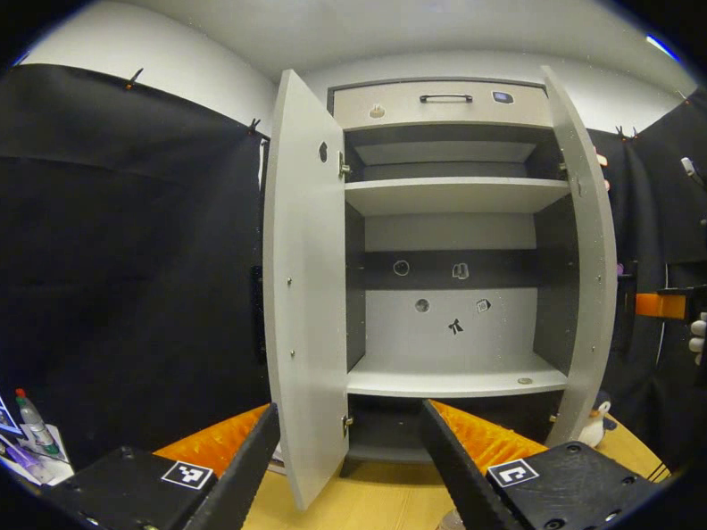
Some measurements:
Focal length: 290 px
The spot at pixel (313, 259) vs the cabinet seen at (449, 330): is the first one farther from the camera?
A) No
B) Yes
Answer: A)
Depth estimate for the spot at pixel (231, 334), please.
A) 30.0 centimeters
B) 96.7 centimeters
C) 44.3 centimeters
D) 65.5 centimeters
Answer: B)
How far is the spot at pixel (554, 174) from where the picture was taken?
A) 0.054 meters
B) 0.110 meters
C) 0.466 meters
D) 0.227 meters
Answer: C)
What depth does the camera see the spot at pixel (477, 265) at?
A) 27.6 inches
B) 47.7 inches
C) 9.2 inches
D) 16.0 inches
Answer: A)
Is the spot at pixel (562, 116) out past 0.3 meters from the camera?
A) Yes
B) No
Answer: A)
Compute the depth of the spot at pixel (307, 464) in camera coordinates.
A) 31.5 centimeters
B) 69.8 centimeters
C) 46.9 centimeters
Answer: A)
